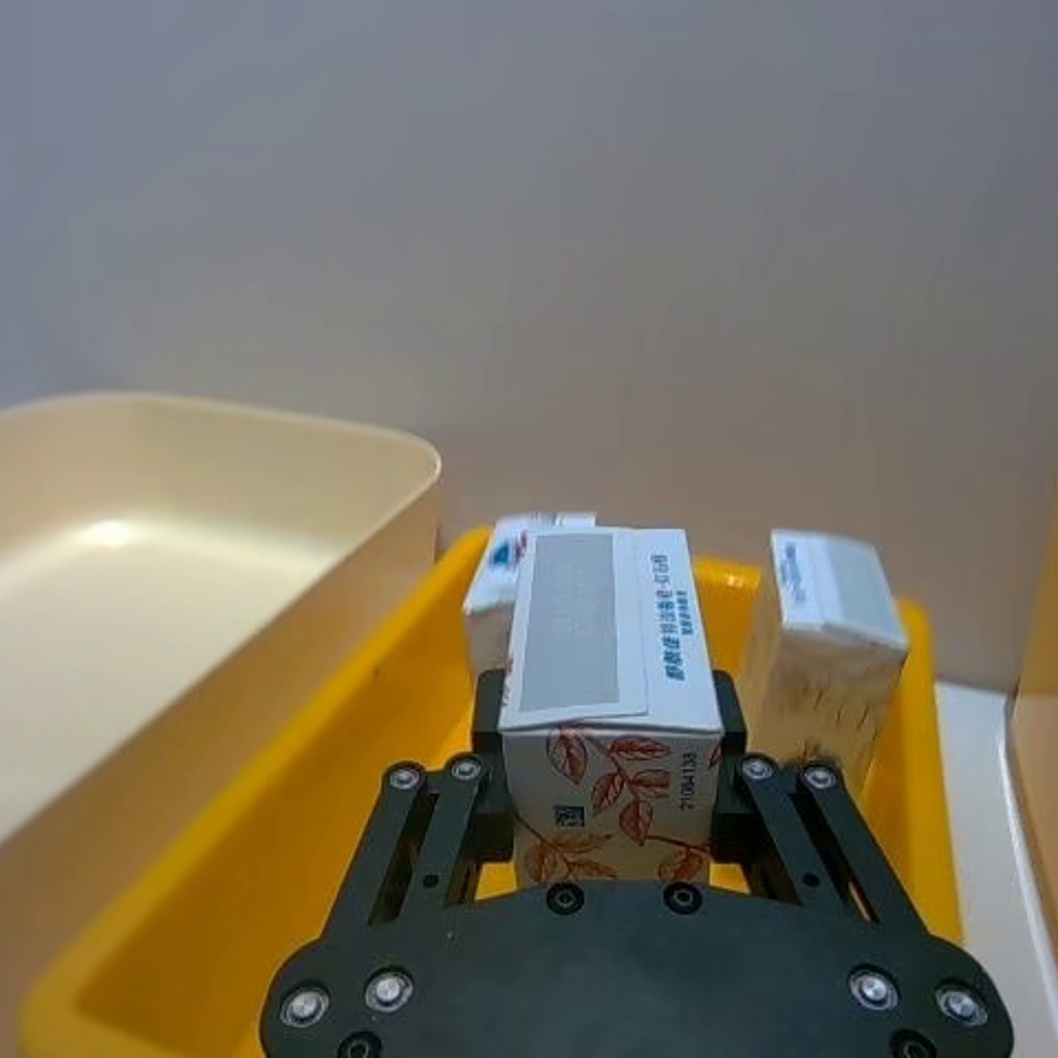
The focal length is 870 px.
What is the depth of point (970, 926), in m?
0.279
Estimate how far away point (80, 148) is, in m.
0.431
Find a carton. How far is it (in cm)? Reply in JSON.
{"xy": [609, 715], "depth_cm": 14.2}
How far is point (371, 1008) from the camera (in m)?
0.106
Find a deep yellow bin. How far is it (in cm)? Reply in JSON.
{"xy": [164, 979], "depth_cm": 19.4}
